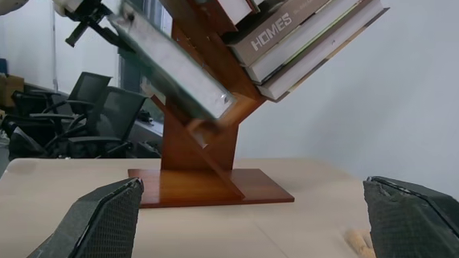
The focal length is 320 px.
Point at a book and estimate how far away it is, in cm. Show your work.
Position in the image: (173, 68)
Edge pixels: (111, 14), (221, 116)
Apparent size = √((221 − 111)² + (116 − 14)²) = 150 px
Actual size ≈ 16.2 cm
Depth = focal length × actual size ÷ apparent size = 320 × 16.2 ÷ 150 = 34.6 cm
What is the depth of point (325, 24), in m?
0.472
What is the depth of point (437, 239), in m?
0.065
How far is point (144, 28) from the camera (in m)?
0.342
